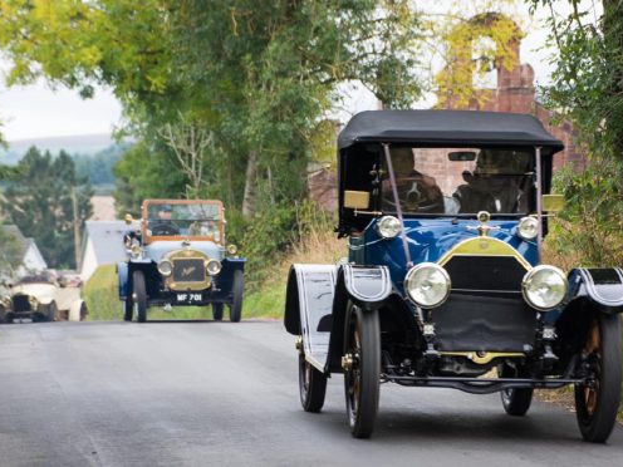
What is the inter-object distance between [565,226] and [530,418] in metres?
3.95

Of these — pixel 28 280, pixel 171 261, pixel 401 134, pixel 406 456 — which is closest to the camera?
pixel 406 456

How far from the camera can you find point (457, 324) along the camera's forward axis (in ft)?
29.4

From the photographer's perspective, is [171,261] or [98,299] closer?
[171,261]

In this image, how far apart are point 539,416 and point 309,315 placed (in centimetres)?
195

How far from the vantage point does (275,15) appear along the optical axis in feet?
93.9

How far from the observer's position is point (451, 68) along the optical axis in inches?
1184

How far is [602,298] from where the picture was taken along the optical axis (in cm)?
859

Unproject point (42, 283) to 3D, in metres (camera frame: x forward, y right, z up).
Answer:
(46.73, -9.17, -1.69)

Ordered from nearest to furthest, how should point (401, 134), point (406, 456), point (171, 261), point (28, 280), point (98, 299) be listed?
point (406, 456), point (401, 134), point (171, 261), point (28, 280), point (98, 299)

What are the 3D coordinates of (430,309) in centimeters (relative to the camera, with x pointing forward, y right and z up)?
(878, 76, -49)

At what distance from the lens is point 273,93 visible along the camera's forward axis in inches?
1122

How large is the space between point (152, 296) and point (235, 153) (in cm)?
1276

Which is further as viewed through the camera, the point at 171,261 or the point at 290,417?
the point at 171,261

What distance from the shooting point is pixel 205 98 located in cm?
3400

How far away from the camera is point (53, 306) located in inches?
1707

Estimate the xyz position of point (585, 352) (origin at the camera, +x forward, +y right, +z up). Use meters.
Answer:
(8.94, 1.80, -0.78)

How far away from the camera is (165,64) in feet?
113

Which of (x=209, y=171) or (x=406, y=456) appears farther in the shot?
(x=209, y=171)

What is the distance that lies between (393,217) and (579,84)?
3.69 metres

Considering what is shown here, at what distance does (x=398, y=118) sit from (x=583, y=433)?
2.78 metres

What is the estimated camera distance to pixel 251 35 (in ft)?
95.5

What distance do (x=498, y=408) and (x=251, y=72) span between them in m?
18.7
